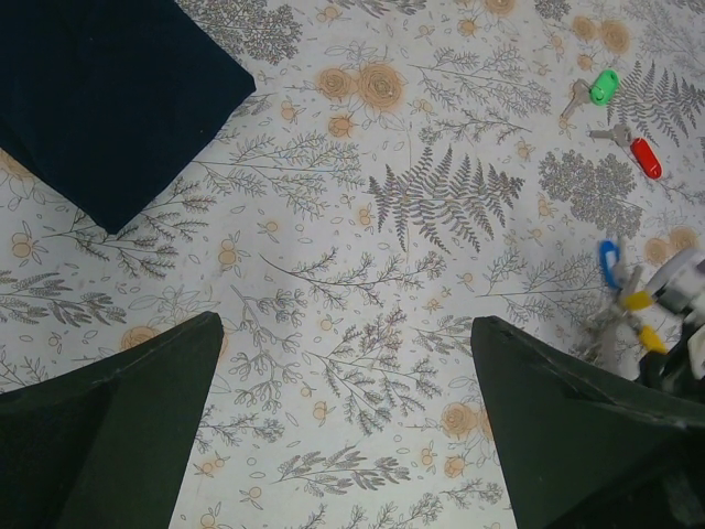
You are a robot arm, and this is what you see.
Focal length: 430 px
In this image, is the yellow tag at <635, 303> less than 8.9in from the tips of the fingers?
no
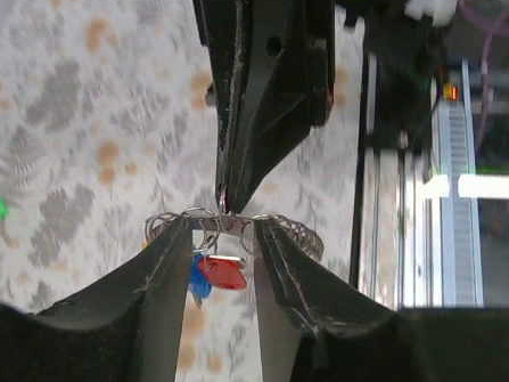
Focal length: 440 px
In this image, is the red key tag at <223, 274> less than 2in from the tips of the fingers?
no
